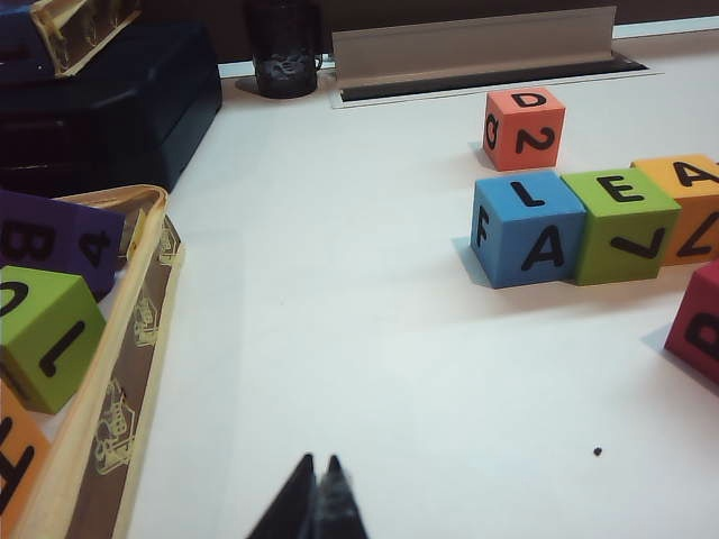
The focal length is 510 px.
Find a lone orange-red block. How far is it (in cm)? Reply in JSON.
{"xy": [525, 128], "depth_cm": 41.5}
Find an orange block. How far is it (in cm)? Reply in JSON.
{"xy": [691, 202], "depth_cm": 29.5}
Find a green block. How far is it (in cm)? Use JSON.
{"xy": [620, 222], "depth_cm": 28.6}
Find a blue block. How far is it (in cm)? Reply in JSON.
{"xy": [528, 228], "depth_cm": 29.0}
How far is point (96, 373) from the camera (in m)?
0.21
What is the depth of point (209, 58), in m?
0.56
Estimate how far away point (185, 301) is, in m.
0.32
